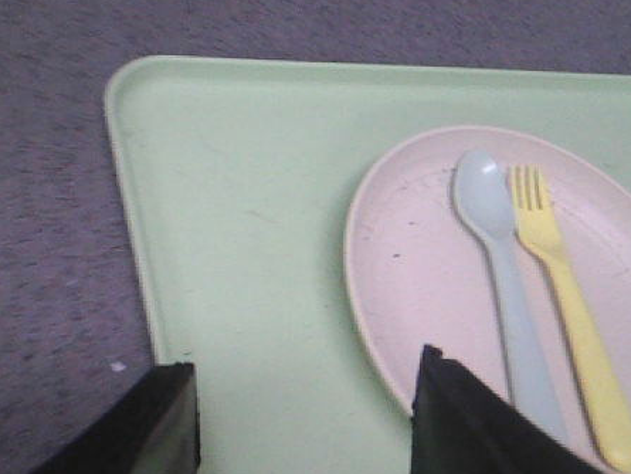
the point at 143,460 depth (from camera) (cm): 9
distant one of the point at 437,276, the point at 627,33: point at 627,33
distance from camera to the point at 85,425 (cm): 25
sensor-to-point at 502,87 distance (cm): 43
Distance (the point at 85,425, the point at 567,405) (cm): 21
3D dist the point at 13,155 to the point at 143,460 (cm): 25
